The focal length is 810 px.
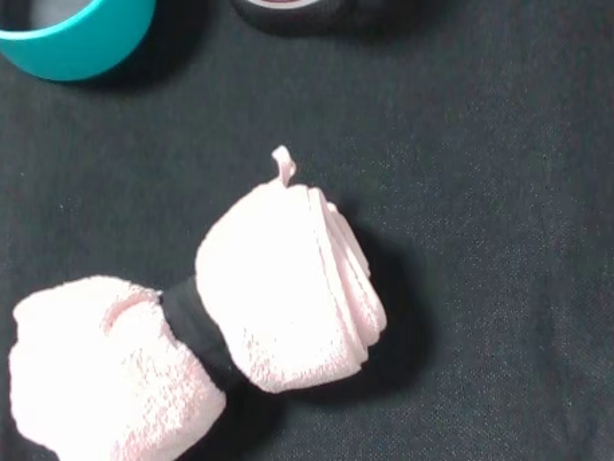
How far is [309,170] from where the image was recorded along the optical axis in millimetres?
470

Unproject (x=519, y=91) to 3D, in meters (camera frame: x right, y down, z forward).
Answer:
(0.119, -0.078, 0.471)

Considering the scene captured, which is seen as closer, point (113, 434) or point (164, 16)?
point (113, 434)

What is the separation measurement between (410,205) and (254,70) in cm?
12.5

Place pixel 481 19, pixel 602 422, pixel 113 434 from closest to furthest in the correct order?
pixel 113 434
pixel 602 422
pixel 481 19

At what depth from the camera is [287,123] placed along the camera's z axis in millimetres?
479

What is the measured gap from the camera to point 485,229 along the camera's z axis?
452 mm

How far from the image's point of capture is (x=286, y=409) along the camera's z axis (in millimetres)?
436

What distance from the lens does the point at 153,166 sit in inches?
18.86

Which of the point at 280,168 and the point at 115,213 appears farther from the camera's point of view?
the point at 115,213

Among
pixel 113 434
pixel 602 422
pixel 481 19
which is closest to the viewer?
pixel 113 434

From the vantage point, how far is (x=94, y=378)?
366 millimetres

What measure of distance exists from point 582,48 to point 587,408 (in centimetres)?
20.0

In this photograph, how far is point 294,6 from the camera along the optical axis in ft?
1.517

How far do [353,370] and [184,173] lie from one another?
6.28 inches

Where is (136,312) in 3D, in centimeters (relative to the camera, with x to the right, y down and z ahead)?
(-8.1, 3.9, 38.4)

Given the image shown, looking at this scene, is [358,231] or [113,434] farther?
[358,231]

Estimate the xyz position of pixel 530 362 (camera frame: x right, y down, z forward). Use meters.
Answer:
(0.116, 0.069, 0.431)

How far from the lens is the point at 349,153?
470 millimetres

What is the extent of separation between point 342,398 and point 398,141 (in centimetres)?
14.9

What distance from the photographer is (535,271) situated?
44.4 centimetres

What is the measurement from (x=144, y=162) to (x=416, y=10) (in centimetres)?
18.3

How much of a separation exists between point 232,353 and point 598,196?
0.218 meters
